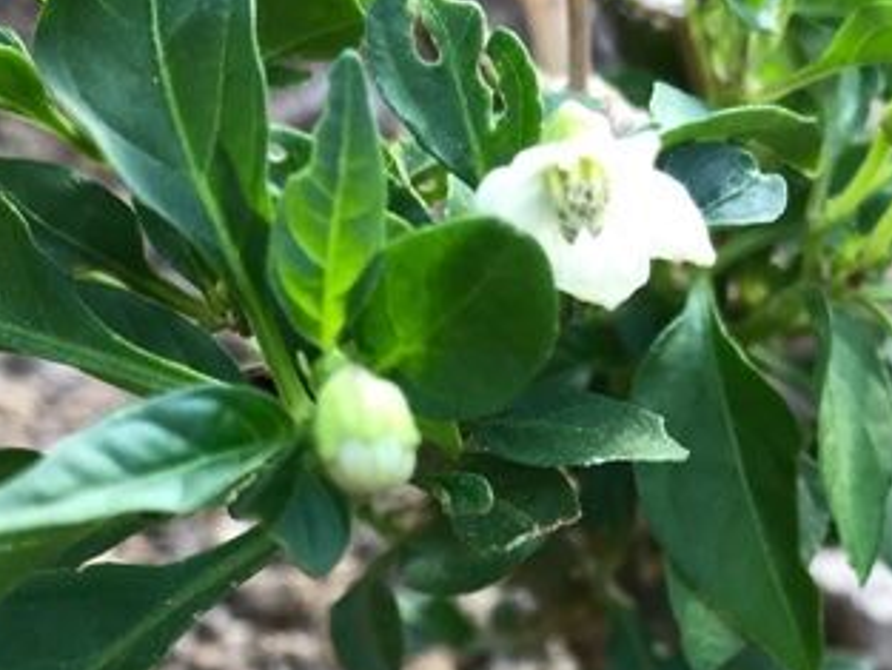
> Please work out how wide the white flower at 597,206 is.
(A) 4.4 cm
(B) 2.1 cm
B
